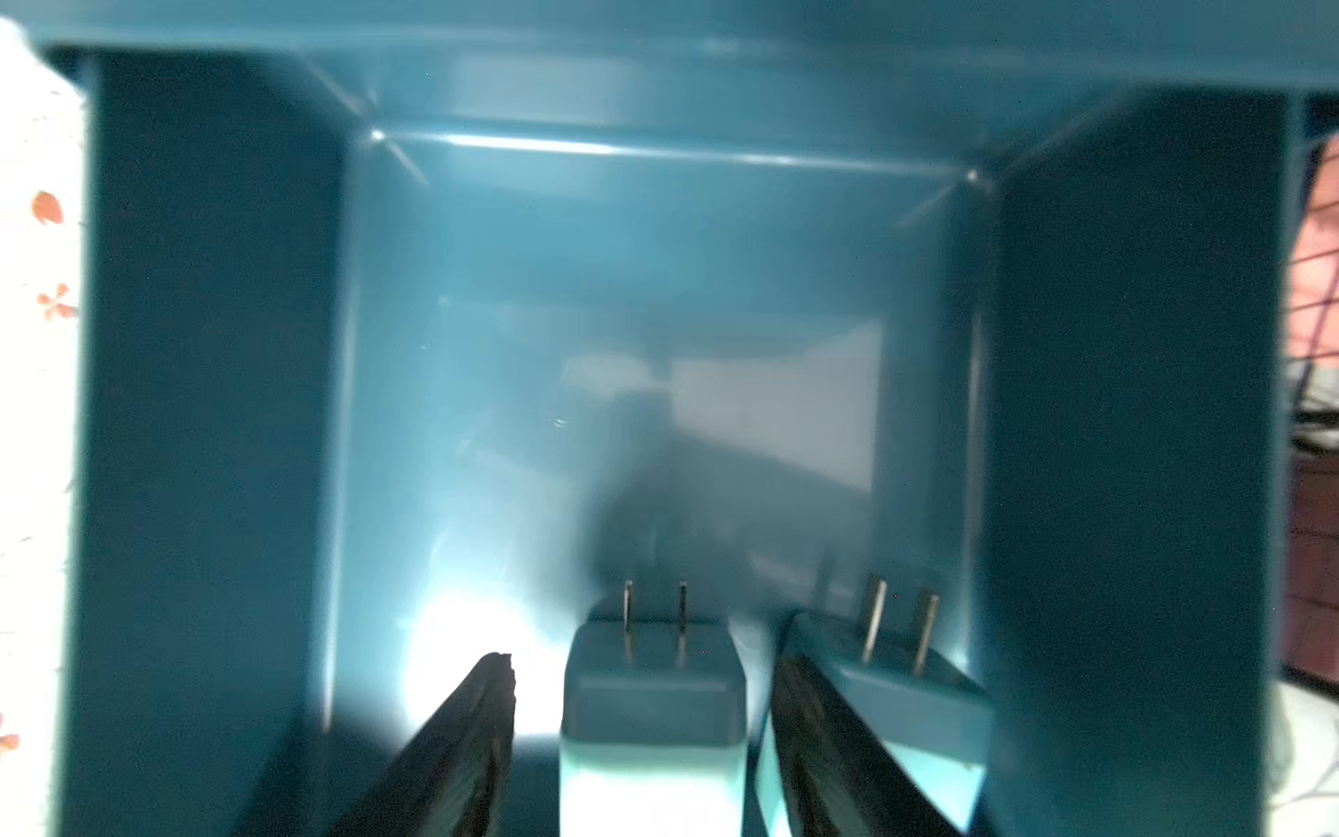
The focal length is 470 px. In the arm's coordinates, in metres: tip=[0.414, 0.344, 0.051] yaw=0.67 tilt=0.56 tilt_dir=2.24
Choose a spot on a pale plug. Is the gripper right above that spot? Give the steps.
Pale plug: at (653, 681)
Going straight down, the gripper lands at: (655, 663)
Gap right in the image ~ 0.000 m
Gap up in the image ~ -0.003 m
Image right, in the arm's axes = (cos(yaw), sin(yaw)) = (cos(0.67), sin(0.67)) = (0.784, 0.621)
Image up, in the arm's axes = (-sin(yaw), cos(yaw)) = (-0.621, 0.784)
Move = gap right * image right + gap up * image up = 0.000 * (0.784, 0.621) + (-0.003) * (-0.621, 0.784) = (0.002, -0.002) m
Goal = tip + move = (0.414, 0.344) + (0.002, -0.002) = (0.416, 0.342) m
Distance to move = sqrt(0.002**2 + (-0.002)**2) = 0.003 m
Lined up (within 0.02 m)? 0.003 < 0.02, so yes
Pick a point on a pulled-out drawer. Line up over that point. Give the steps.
Pulled-out drawer: at (217, 364)
Going straight down, the gripper lands at: (655, 663)
Gap right in the image ~ -0.089 m
Gap up in the image ~ 0.058 m
Image right, in the arm's axes = (cos(yaw), sin(yaw)) = (cos(0.67), sin(0.67)) = (0.784, 0.621)
Image up, in the arm's axes = (-sin(yaw), cos(yaw)) = (-0.621, 0.784)
Move = gap right * image right + gap up * image up = -0.089 * (0.784, 0.621) + 0.058 * (-0.621, 0.784) = (-0.106, -0.010) m
Goal = tip + move = (0.414, 0.344) + (-0.106, -0.010) = (0.308, 0.334) m
Distance to move = sqrt((-0.106)**2 + (-0.010)**2) = 0.106 m
Lined up already (within 0.02 m)? 0.106 >= 0.02, so no
